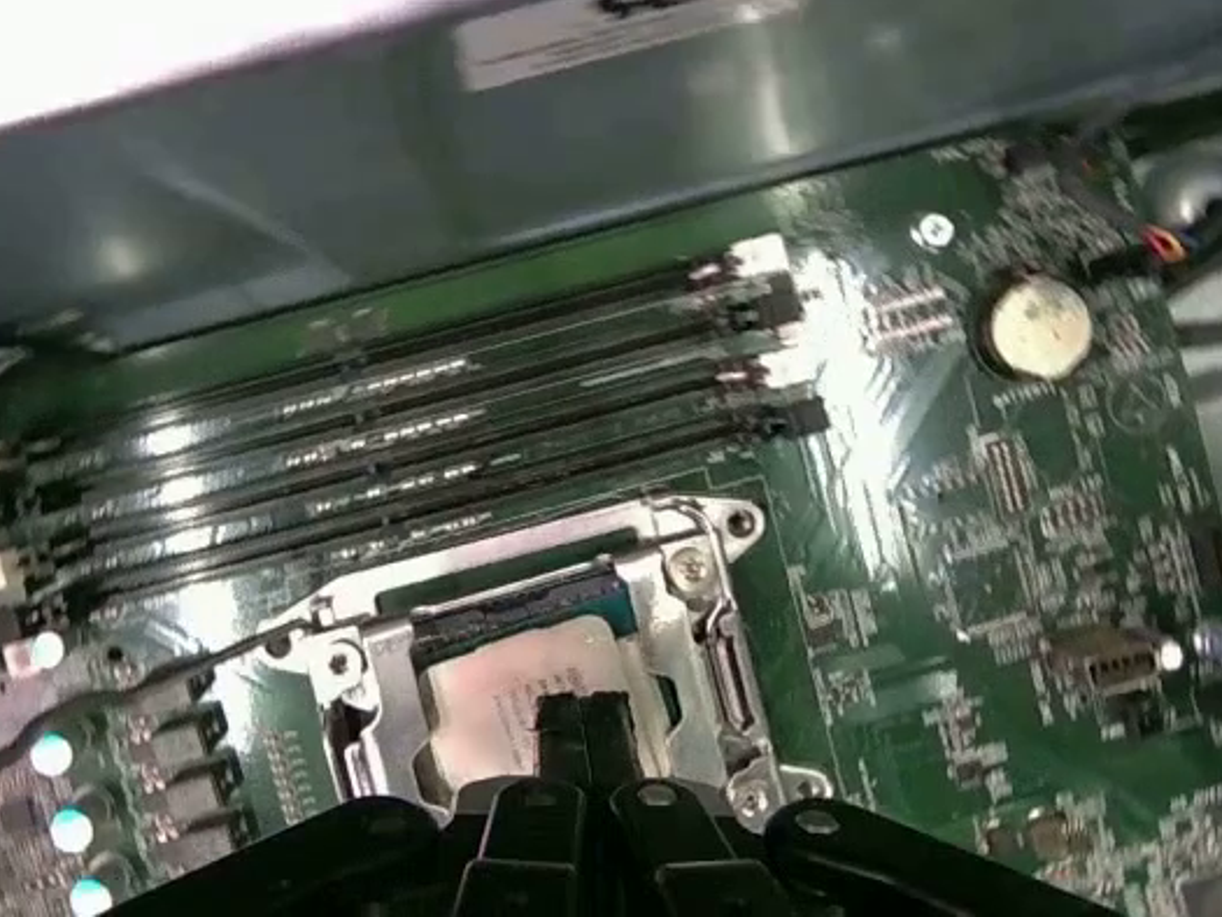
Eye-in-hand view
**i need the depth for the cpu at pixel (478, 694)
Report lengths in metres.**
approx. 0.174m

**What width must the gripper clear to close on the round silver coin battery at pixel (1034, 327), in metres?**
approx. 0.021m

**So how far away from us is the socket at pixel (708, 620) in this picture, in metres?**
approx. 0.179m

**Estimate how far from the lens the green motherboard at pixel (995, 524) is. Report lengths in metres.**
approx. 0.186m

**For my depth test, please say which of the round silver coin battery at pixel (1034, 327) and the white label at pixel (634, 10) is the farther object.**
the round silver coin battery

